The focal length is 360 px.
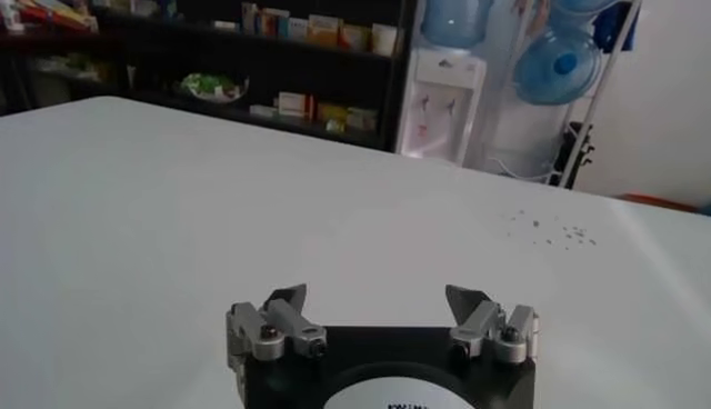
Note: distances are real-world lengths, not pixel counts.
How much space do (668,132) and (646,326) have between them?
5.957ft

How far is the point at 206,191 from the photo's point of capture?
0.468 m

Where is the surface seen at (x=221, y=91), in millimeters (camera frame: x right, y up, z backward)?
(-692, 573, -1818)

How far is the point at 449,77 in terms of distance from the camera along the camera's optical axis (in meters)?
1.418

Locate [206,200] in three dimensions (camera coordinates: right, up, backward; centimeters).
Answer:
(-19.0, 0.7, -44.8)

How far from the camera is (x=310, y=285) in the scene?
1.106 feet

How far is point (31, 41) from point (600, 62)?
2105 mm

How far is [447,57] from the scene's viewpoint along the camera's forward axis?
4.623ft

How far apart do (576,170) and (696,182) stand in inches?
23.71

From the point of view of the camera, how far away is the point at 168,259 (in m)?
0.347

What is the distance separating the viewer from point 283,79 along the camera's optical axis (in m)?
1.961

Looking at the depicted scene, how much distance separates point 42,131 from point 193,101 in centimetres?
144.9

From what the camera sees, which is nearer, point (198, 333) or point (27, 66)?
point (198, 333)

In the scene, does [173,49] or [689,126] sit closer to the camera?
[689,126]

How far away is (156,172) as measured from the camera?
49.5 centimetres

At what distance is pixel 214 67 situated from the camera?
6.666 feet

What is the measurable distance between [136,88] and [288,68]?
33.73 inches

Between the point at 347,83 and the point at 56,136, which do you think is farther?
the point at 347,83

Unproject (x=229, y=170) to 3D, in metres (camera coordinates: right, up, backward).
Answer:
(-0.189, 0.051, -0.526)

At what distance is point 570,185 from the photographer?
1.727m

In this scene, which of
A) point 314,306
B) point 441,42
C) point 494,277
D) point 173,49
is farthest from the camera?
point 173,49

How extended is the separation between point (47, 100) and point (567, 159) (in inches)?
118.39

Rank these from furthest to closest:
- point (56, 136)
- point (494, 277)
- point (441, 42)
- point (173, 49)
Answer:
point (173, 49) > point (441, 42) > point (56, 136) > point (494, 277)
